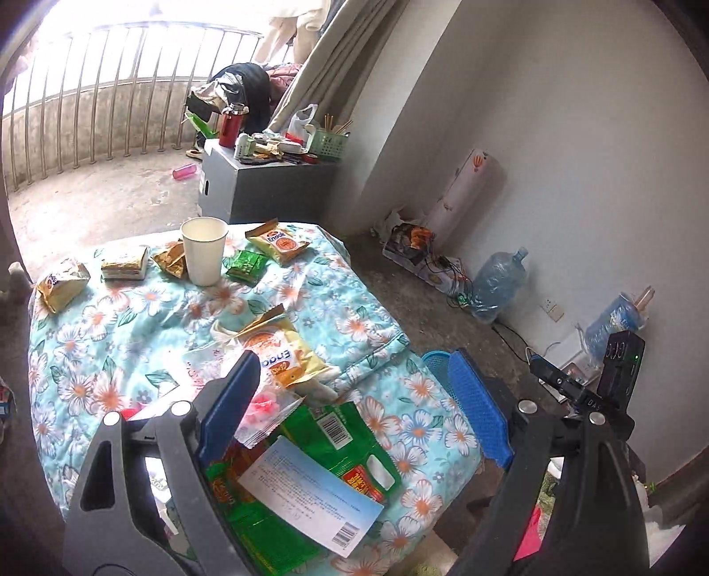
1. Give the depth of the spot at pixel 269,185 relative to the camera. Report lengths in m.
~1.035m
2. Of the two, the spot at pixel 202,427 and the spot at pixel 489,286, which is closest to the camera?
The spot at pixel 202,427
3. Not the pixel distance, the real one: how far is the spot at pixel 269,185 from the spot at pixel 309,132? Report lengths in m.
~0.340m
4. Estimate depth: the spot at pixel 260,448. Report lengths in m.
~0.225m
